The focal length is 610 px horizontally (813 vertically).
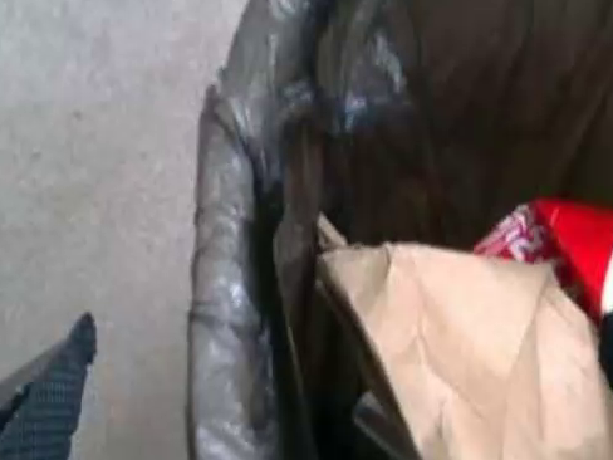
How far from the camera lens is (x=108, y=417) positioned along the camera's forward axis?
0.398m

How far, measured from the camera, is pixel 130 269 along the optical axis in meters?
0.427

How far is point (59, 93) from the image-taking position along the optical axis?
477 millimetres

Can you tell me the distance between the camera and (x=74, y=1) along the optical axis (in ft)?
1.680

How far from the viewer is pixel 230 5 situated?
517mm

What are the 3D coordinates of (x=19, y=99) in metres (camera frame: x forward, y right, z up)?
(0.474, -0.219, 0.074)

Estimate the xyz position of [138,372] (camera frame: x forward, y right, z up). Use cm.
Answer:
(40.4, -11.2, -7.1)

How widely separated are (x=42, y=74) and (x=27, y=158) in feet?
0.191

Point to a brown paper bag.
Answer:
[519, 450]

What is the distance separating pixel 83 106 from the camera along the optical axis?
0.474m

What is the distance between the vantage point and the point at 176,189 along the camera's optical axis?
45.1 cm

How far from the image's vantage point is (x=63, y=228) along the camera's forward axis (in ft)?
1.430
